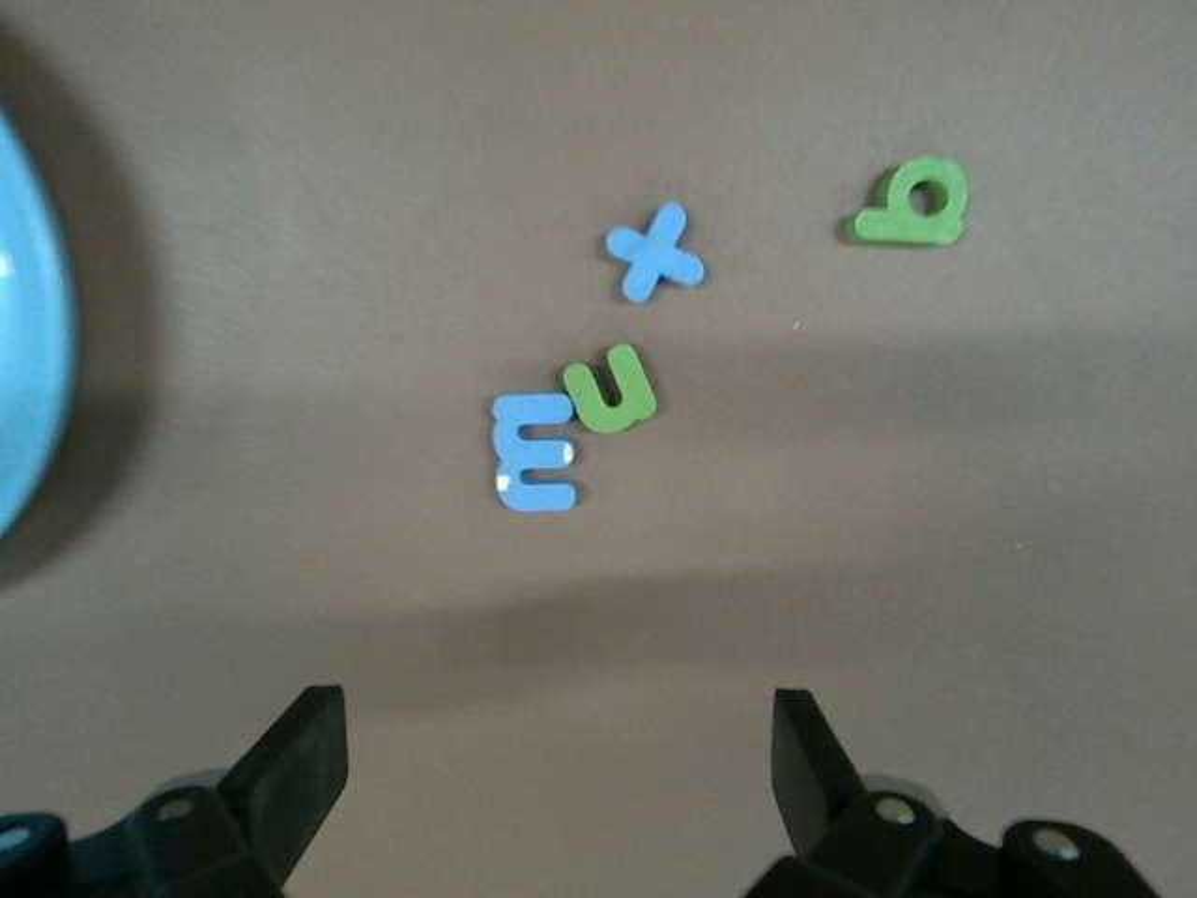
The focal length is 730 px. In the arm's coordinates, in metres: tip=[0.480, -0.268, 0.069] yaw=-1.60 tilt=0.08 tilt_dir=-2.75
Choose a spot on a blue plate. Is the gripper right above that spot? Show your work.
Blue plate: at (34, 279)
Where the gripper would land: (565, 611)
Gap right in the image ~ -0.136 m
Gap up in the image ~ 0.106 m
Image right, in the arm's axes = (cos(yaw), sin(yaw)) = (cos(-1.60), sin(-1.60)) = (-0.029, -1.000)
Image up, in the arm's axes = (-sin(yaw), cos(yaw)) = (1.000, -0.029)
Move = gap right * image right + gap up * image up = -0.136 * (-0.029, -1.000) + 0.106 * (1.000, -0.029) = (0.110, 0.133) m
Target = tip + move = (0.480, -0.268) + (0.110, 0.133) = (0.590, -0.135) m
Length of the move = sqrt(0.110**2 + 0.133**2) = 0.173 m
Lined up (within 0.02 m)? 0.173 >= 0.02, so no
